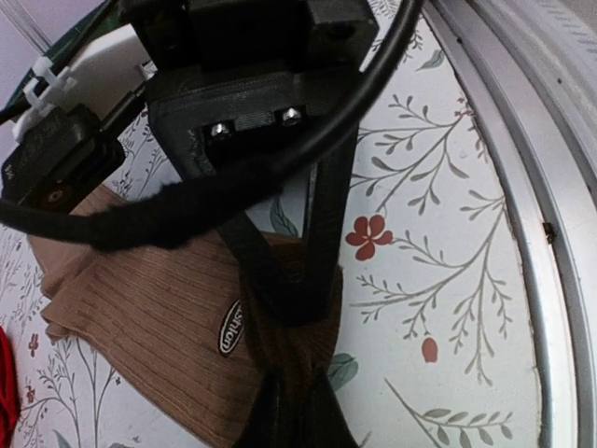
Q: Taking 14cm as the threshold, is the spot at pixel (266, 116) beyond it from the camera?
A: no
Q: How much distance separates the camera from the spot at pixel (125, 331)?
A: 13.3cm
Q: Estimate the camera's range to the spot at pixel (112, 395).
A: 12.0cm
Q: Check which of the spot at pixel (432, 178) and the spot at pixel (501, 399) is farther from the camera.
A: the spot at pixel (432, 178)
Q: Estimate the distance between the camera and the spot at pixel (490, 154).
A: 12.1cm
